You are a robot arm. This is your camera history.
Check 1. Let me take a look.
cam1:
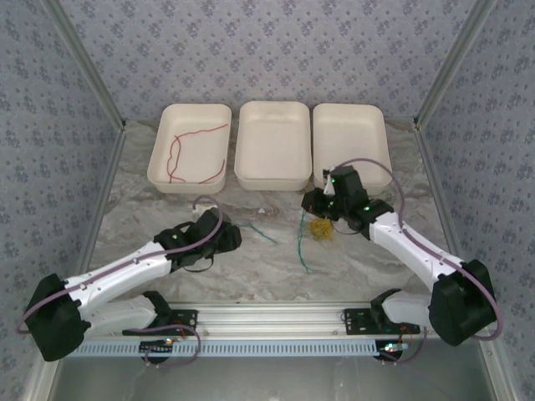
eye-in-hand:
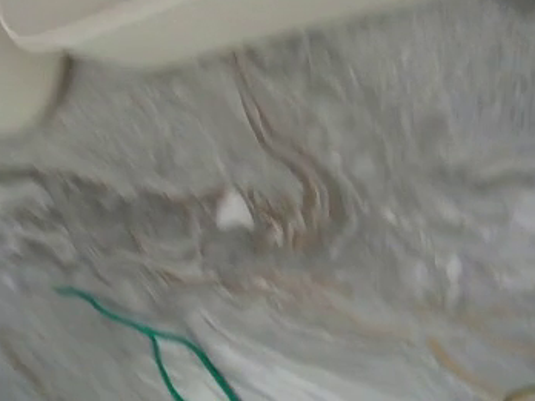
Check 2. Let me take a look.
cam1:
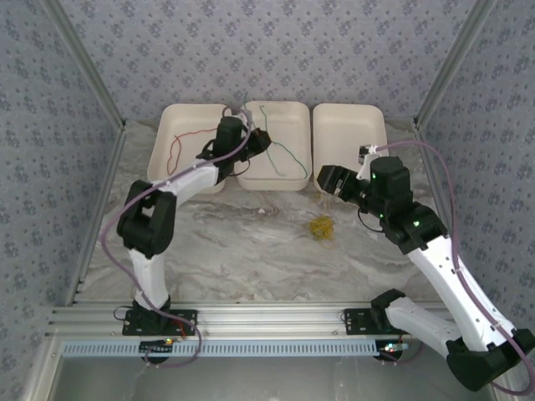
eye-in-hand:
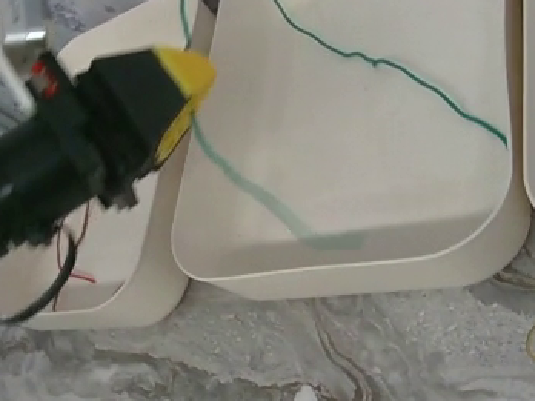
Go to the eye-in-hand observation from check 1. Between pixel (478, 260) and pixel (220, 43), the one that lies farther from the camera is pixel (220, 43).
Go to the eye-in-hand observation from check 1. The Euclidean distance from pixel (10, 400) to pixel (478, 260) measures 31.6 centimeters.
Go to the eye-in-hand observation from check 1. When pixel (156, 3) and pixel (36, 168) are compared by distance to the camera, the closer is pixel (156, 3).
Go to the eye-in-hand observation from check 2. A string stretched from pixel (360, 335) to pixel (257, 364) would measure 8.9 centimeters.
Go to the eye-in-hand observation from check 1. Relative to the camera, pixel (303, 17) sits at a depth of 23.4 centimeters.
